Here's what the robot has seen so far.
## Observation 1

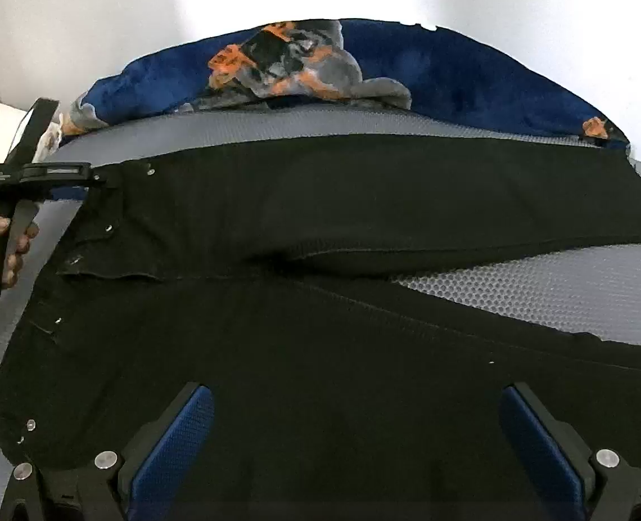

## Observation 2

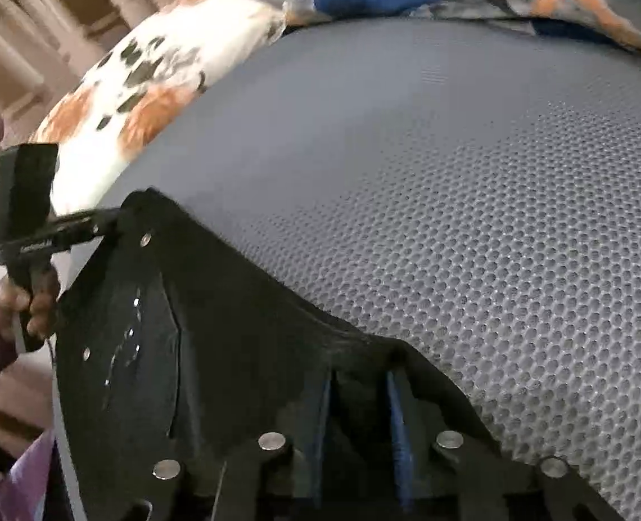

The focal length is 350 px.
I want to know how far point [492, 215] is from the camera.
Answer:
15.4cm
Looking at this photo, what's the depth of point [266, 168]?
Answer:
27.4cm
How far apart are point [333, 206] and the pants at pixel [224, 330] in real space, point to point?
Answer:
9.9cm
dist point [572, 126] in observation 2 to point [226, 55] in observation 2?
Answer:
59.6cm
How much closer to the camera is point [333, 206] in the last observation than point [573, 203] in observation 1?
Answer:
9.8cm
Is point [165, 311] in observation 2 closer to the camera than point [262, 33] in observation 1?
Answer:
Yes
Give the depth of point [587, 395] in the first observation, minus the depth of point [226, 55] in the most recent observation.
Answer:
-35.6cm
